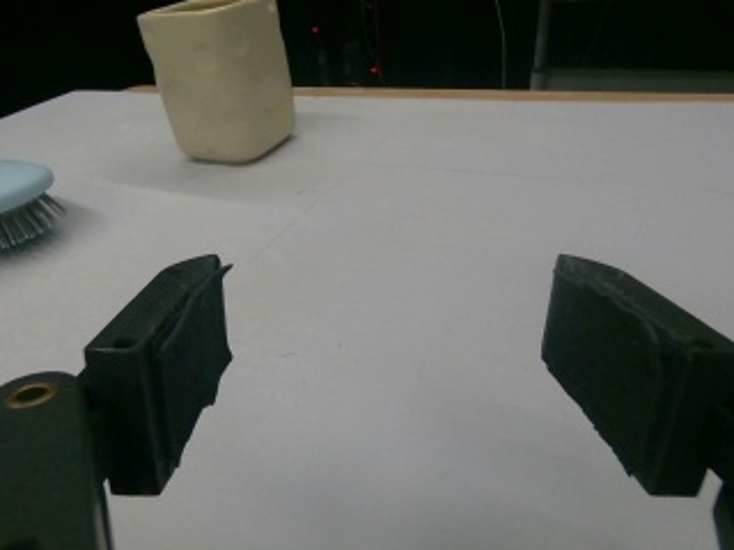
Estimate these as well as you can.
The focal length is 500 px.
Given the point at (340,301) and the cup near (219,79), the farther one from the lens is the cup near (219,79).
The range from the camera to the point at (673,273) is 22 cm.
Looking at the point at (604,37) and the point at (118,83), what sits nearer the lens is the point at (118,83).
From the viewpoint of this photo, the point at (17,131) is 53 cm away.
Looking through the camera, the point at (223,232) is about 29 cm away.
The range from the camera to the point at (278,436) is 17 cm.
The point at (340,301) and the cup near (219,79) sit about 20 cm from each other.
